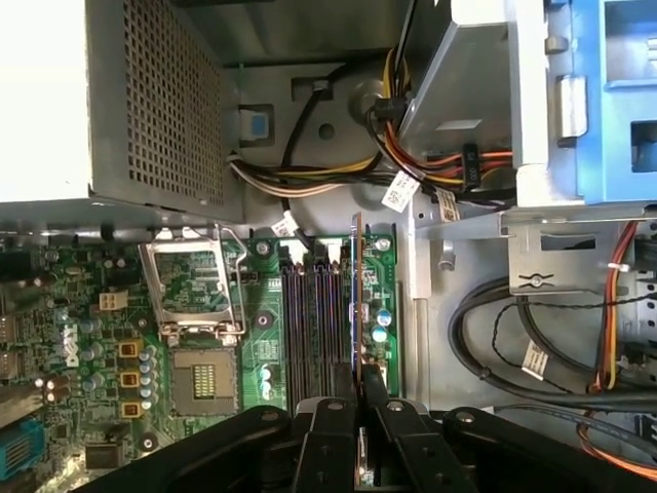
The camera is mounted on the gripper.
depth at the spot at [636, 394]: 206 millimetres.
range to the spot at [394, 78]: 207 millimetres.
the spot at [348, 82] depth from viewpoint: 252 millimetres.
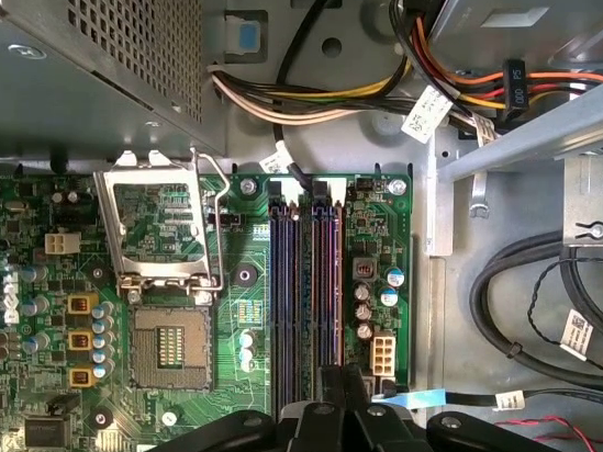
depth at the open empty CPU socket at [168, 345]: 217 millimetres.
range to the spot at [175, 307]: 216 millimetres.
the spot at [66, 327] depth from viewpoint: 221 millimetres.
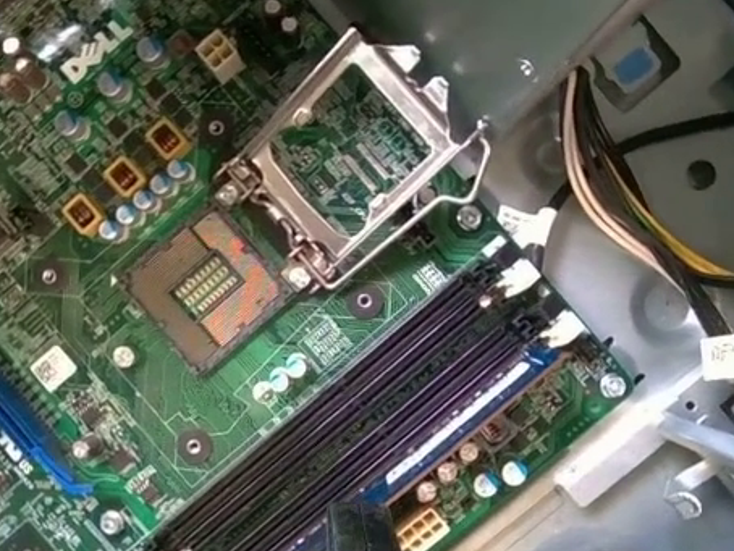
depth at the motherboard at [88, 336]: 208 millimetres.
range to the spot at [558, 254]: 225 millimetres.
the spot at [516, 63] depth from viewpoint: 151 millimetres.
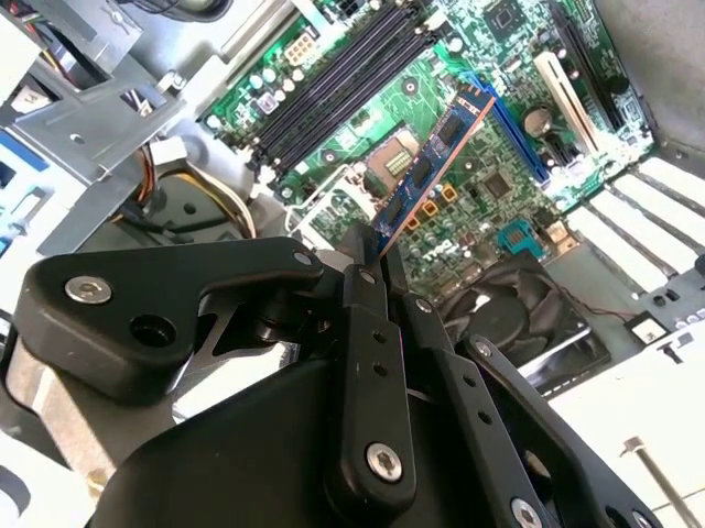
depth at the spot at [317, 476]: 64 millimetres.
range to the spot at [250, 349]: 108 millimetres.
the spot at [626, 44] depth from viewpoint: 283 millimetres.
